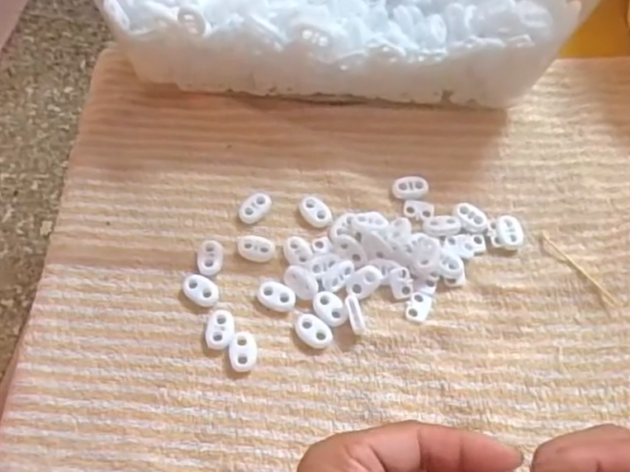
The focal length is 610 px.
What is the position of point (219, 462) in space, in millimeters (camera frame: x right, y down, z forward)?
(-49, 117, 314)

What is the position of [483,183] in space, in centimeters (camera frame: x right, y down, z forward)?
(10.7, -3.4, 40.1)

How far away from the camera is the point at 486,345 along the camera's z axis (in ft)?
1.15

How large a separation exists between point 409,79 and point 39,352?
27.2 centimetres

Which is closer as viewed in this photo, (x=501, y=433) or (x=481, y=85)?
(x=501, y=433)

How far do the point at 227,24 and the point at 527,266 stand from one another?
8.95 inches

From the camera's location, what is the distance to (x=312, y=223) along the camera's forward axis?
0.38m

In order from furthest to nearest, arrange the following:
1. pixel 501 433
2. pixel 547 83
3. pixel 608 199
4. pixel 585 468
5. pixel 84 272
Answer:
pixel 547 83
pixel 608 199
pixel 84 272
pixel 501 433
pixel 585 468

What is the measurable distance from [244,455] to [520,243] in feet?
0.66

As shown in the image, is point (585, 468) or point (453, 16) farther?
point (453, 16)

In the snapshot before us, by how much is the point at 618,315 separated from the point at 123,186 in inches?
12.13

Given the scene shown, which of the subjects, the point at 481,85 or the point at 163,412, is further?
the point at 481,85

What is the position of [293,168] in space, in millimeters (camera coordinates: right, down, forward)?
(-14, -44, 400)

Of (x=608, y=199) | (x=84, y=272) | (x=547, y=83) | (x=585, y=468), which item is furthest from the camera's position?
(x=547, y=83)

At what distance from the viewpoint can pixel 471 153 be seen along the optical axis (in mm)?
411

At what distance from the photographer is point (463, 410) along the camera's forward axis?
0.33 meters

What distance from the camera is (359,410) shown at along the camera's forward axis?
330 mm

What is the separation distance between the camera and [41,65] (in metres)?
1.09

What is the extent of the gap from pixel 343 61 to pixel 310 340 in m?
0.17

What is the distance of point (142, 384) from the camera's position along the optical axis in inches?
13.02

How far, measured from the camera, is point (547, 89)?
437 mm

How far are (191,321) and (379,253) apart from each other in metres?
0.12

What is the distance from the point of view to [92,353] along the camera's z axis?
1.111ft
